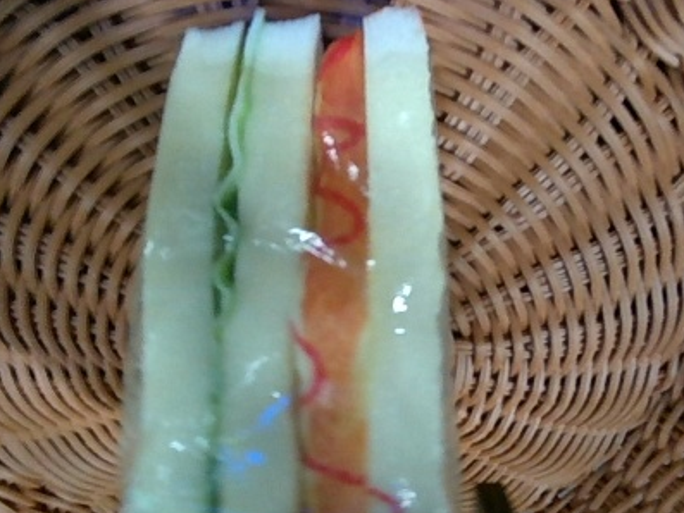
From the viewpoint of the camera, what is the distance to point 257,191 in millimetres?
118

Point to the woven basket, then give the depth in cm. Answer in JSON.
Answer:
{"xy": [634, 219], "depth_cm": 15.8}

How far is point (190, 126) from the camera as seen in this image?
12.5 centimetres

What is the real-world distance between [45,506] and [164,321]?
5.80 inches

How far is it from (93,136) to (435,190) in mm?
81

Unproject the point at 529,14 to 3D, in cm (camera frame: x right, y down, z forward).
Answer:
(3.9, -5.0, 13.7)

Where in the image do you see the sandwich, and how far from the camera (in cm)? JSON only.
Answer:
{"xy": [290, 391], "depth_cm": 10.7}

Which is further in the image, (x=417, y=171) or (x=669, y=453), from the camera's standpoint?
(x=669, y=453)

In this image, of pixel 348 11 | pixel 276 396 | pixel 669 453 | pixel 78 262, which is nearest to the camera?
pixel 276 396

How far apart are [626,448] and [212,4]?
175 millimetres

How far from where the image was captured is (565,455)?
0.659ft

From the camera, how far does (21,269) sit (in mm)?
176

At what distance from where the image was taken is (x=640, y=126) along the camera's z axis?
0.149 m

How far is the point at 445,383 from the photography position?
10.9 cm

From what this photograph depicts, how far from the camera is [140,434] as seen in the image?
113 mm

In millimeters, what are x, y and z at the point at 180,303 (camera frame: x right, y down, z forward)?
(-27, 8, 116)

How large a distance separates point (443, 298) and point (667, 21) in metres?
0.073

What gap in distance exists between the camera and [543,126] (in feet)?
0.484

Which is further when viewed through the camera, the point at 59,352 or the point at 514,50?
the point at 59,352
